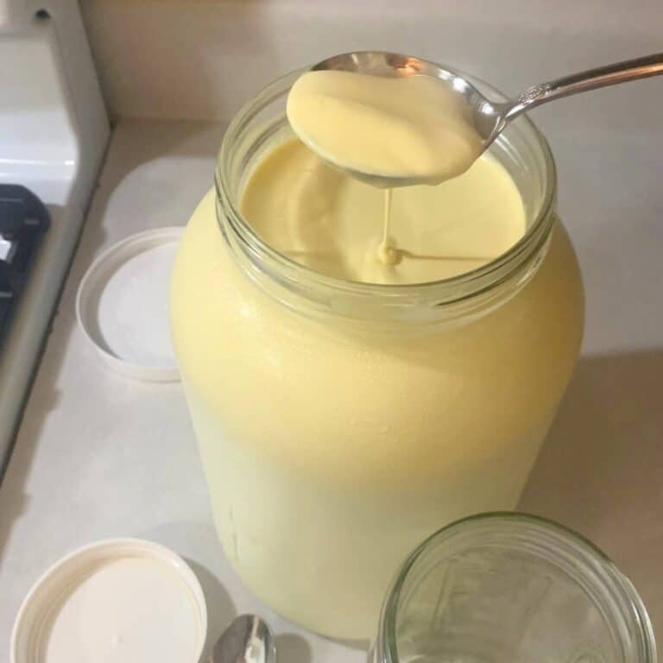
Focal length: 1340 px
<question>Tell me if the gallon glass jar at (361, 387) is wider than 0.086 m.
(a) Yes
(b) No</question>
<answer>(a)</answer>
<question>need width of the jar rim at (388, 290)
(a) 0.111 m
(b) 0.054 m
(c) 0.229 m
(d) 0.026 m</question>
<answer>(a)</answer>
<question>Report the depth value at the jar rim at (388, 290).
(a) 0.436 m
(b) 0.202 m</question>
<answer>(a)</answer>
